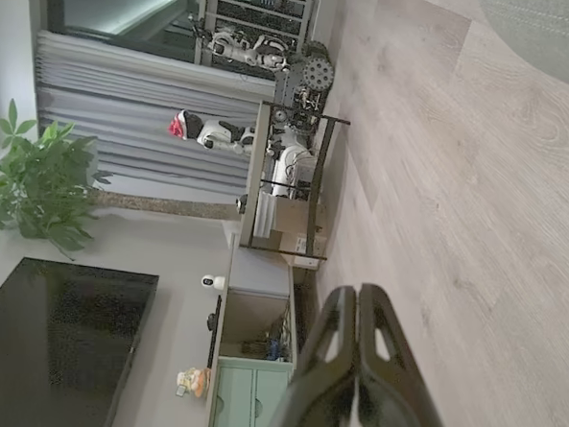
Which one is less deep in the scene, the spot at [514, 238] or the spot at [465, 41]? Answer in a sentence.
In this photo, of the spot at [514, 238] and the spot at [465, 41], the one closer to the camera is the spot at [514, 238].
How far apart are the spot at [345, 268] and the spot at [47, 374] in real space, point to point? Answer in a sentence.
distance from the spot at [345, 268] to the spot at [47, 374] is roughly 1.34 m
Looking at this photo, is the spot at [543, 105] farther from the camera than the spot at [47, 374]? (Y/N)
N
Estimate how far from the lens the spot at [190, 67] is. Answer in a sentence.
The camera sees the spot at [190, 67] at a depth of 3.93 m.
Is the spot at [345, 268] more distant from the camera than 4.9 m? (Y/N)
N
